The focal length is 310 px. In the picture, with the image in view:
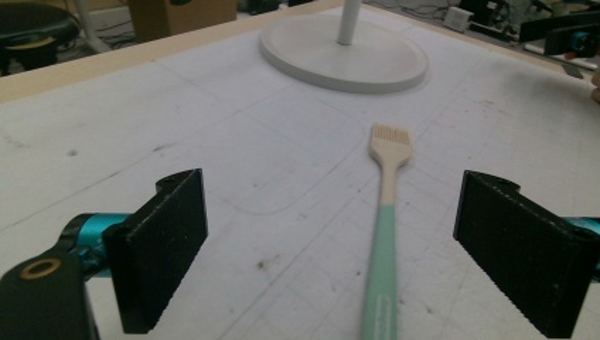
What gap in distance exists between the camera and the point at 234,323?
0.459 feet

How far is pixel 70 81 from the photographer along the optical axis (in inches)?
10.87

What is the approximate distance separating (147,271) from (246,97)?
240 millimetres

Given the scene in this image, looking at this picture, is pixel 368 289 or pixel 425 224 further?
pixel 425 224

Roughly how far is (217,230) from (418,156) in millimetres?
169

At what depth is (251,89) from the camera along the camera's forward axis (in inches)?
11.83

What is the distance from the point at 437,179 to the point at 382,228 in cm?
7.7

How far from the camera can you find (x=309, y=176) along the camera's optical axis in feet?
0.719

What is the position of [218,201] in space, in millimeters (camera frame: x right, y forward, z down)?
(-51, 192, 20)

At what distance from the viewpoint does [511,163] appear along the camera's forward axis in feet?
0.858

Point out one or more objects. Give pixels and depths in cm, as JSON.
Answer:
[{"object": "brush", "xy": [385, 213], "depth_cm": 19.8}]

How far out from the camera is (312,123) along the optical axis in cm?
26.8

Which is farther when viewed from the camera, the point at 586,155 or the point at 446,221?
the point at 586,155

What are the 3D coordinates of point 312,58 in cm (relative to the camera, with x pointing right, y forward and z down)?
(1.3, 34.1, -12.4)

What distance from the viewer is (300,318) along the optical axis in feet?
0.477

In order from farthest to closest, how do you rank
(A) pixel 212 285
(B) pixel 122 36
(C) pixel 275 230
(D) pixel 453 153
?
(B) pixel 122 36 > (D) pixel 453 153 > (C) pixel 275 230 > (A) pixel 212 285

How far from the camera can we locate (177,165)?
0.211 meters

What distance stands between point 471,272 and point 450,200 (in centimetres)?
5.7
